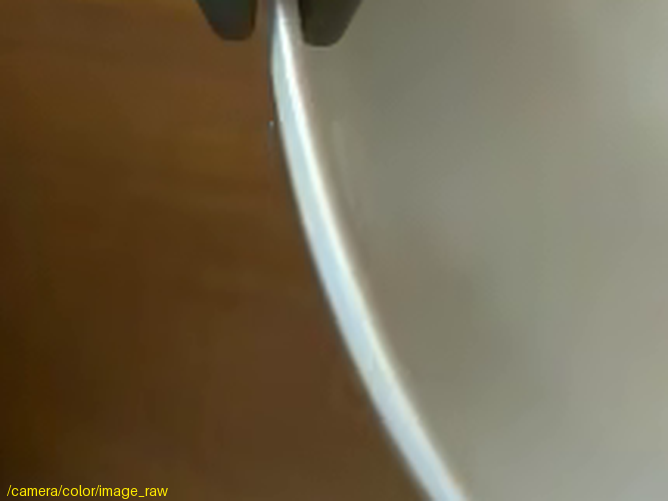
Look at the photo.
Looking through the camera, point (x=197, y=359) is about 54.4 cm away.
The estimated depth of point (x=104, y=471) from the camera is 65.5 cm.
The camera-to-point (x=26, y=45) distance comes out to 54.9 cm.
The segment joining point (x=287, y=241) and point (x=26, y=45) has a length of 19.6 cm.
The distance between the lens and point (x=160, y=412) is 58.4 cm.
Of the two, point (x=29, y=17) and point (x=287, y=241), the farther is point (x=29, y=17).
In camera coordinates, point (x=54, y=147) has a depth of 56.3 cm.
